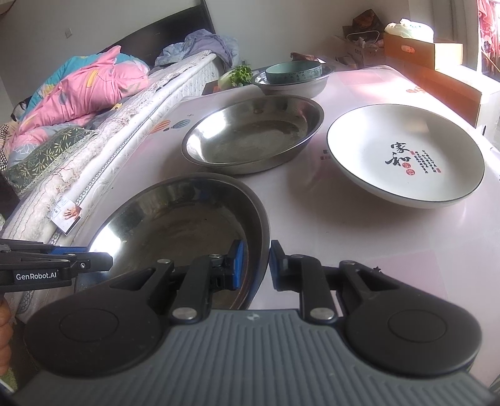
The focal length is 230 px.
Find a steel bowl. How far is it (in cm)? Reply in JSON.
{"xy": [252, 136], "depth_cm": 34.0}
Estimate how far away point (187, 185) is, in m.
0.213
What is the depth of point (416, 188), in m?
0.188
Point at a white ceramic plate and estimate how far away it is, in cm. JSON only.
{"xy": [408, 155], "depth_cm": 22.2}
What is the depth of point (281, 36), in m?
1.570
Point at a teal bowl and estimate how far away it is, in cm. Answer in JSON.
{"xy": [302, 75], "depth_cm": 37.8}
